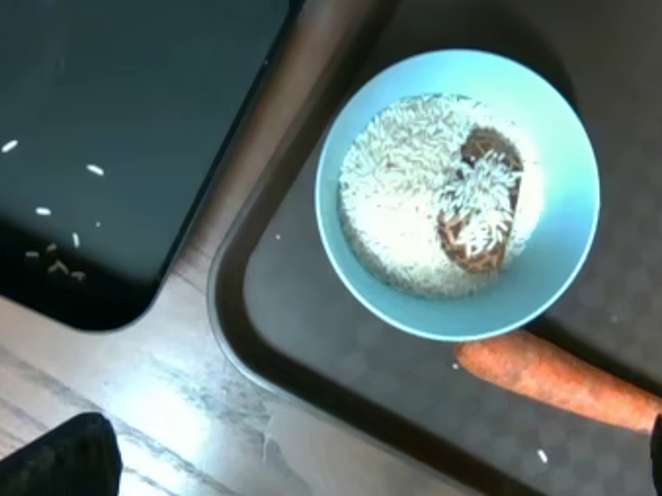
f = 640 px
sensor-to-surface at (455, 288) distance = 29 cm
nearer to lens (the surface at (385, 81) / the surface at (209, 469)) = The surface at (385, 81)
Euclidean distance the surface at (385, 81) to the surface at (594, 330) = 17 cm
line length the surface at (155, 475) to the surface at (225, 319) = 8 cm
the surface at (455, 288) to the surface at (209, 469) dist = 15 cm
